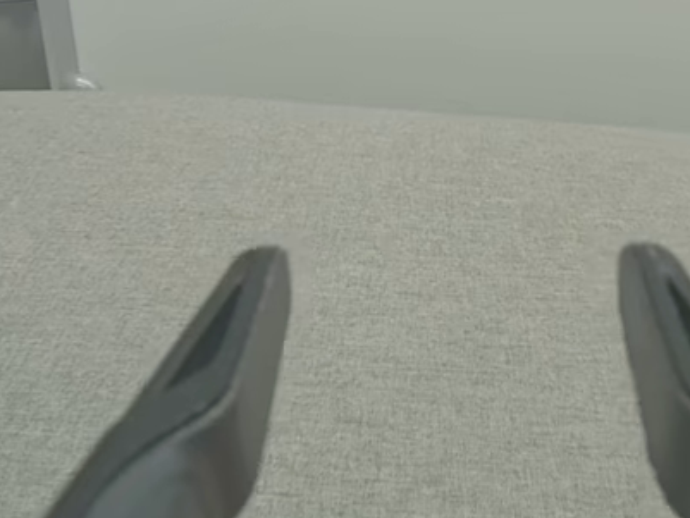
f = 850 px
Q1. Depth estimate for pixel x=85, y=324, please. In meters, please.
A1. Depth: 0.325 m.

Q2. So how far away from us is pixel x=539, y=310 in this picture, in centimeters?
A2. Estimated at 32.8 cm.

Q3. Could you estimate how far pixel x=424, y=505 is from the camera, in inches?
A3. 10.1 in from the camera.

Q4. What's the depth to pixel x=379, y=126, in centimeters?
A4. Pixel x=379, y=126 sits about 47.6 cm away.

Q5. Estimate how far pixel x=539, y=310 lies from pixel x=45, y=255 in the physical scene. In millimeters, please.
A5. I'd say 205 mm.

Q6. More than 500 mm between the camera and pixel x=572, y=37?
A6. yes

